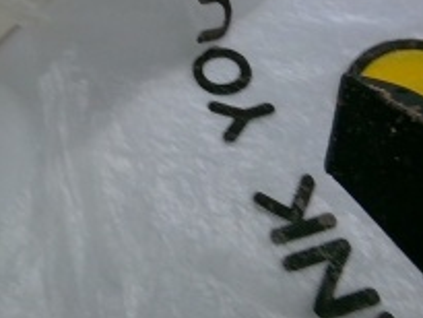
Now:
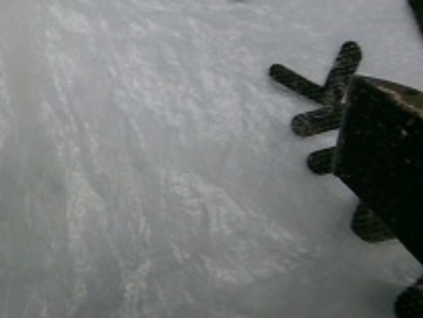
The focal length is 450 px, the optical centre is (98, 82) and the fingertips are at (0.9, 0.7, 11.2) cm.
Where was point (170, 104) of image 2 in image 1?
[188, 222]
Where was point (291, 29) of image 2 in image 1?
[266, 166]
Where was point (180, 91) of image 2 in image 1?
[194, 213]
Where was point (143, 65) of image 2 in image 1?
[168, 194]
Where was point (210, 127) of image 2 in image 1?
[216, 238]
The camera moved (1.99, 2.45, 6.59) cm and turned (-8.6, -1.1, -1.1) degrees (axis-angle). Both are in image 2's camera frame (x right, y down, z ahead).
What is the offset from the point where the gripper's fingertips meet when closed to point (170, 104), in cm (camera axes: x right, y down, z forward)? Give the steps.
In image 1: (188, 222)
Lens distortion: small
Without the rotation = (188, 222) rotated by (8.6, 1.1, 1.1) degrees = (192, 153)
Shift in y = 153 - 104 = 49 px
Pixels from centre = 153 - 82 = 71 px
Depth = (focal length * move down - pixels from centre * move ahead) / shift = (450 * 2.45 - 71 * 6.59) / 49 = (1102.5 - 467.89) / 49 = 634.61 / 49 = 13.0 cm
Right of the camera = (x - centre x) * depth / focal length = (170 - 98) * 13.0 / 450 = 2.1 cm
Down from the camera = (y - centre y) * depth / focal length = (104 - 82) * 13.0 / 450 = 0.6 cm
Offset = (right, down, depth) - fingertips = (2.1, 0.6, 13.0) - (0.9, 0.7, 11.2) = (1.2, -0.1, 1.8) cm
Between the fingers? no
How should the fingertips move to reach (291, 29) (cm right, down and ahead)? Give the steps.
In image 1: (266, 166)
Lens distortion: small
Without the rotation = (266, 166) rotated by (8.6, 1.1, 1.1) degrees = (272, 101)
Shift in y = 101 - 29 = 72 px
Pixels from centre = 101 - 82 = 19 px
Depth = (focal length * move down - pixels from centre * move ahead) / shift = (450 * 2.45 - 19 * 6.59) / 72 = (1102.5 - 125.21) / 72 = 977.29 / 72 = 13.6 cm
Right of the camera = (x - centre x) * depth / focal length = (291 - 98) * 13.6 / 450 = 5.8 cm
Down from the camera = (y - centre y) * depth / focal length = (29 - 82) * 13.6 / 450 = -1.6 cm
Offset = (right, down, depth) - fingertips = (5.8, -1.6, 13.6) - (0.9, 0.7, 11.2) = (4.9, -2.3, 2.4) cm
Between the fingers? no
